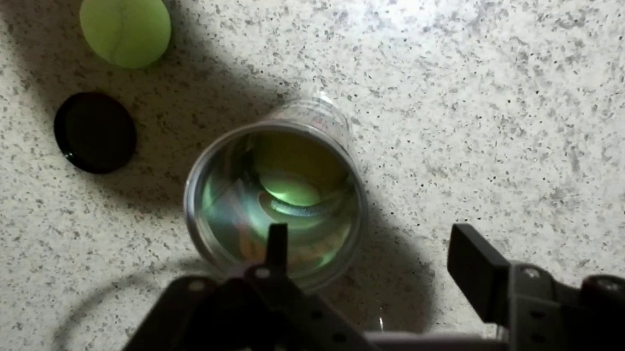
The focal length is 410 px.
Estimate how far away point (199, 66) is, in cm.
36.7
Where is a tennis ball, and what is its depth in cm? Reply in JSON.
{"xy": [127, 29], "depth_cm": 30.4}
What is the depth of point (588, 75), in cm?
33.9
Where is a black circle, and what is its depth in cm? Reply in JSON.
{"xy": [95, 127], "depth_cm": 38.3}
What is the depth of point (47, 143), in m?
0.400
